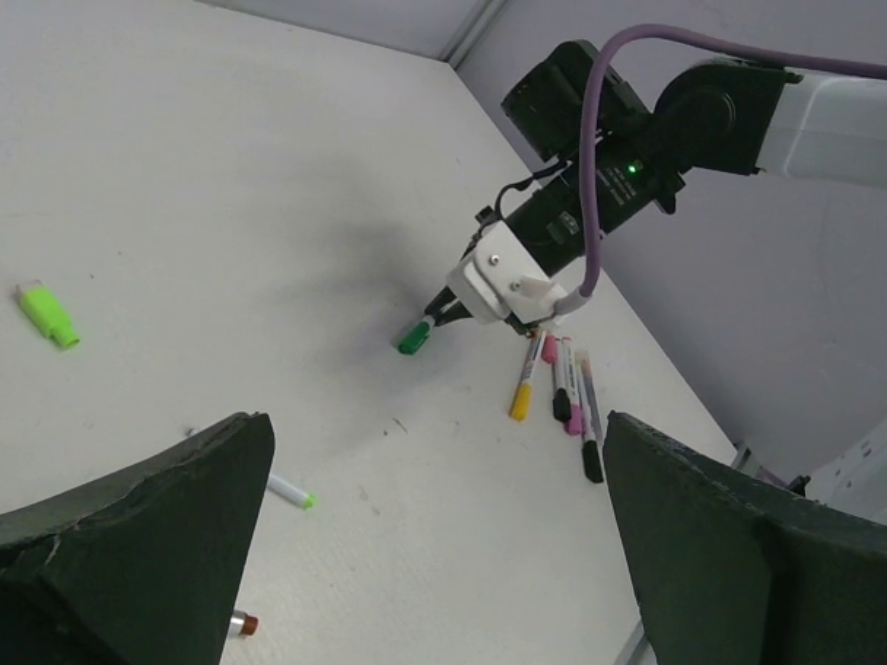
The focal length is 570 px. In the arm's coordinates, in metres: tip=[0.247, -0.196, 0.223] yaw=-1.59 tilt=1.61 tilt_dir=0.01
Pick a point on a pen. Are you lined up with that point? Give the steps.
Pen: pixel (523, 397)
Spot straight below the gripper: (193, 626)
Offset right in the image: about 0.225 m
Offset up in the image: about 0.235 m
Image right, in the arm's axes = (cos(yaw), sin(yaw)) = (cos(-1.59), sin(-1.59)) = (-0.019, -1.000)
Image up, in the arm's axes = (-sin(yaw), cos(yaw)) = (1.000, -0.019)
Move = offset right * image right + offset up * image up = 0.225 * (-0.019, -1.000) + 0.235 * (1.000, -0.019) = (0.231, -0.229) m
Goal = tip + move = (0.247, -0.196) + (0.231, -0.229) = (0.478, -0.425) m
Distance to move = sqrt(0.231^2 + (-0.229)^2) = 0.325 m
Lined up (within 0.02 m)? 0.325 >= 0.02, so no
